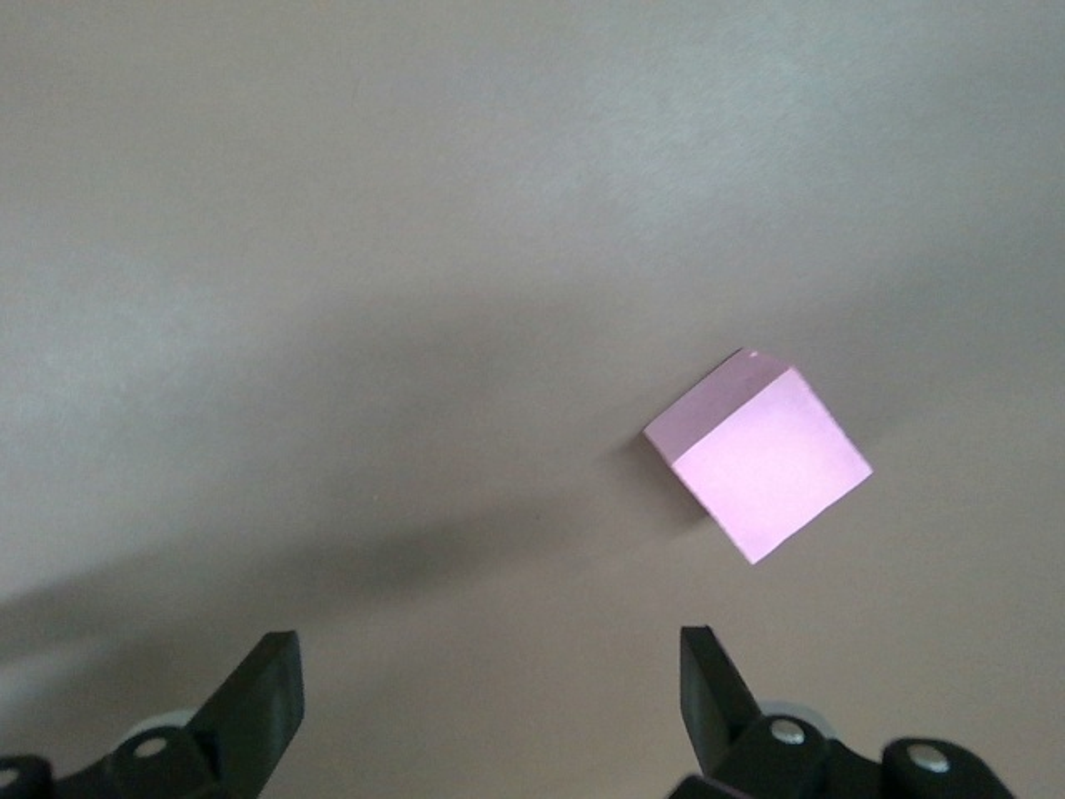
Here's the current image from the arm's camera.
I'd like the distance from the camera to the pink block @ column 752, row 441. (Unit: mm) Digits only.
264

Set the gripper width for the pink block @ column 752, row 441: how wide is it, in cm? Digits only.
6.3

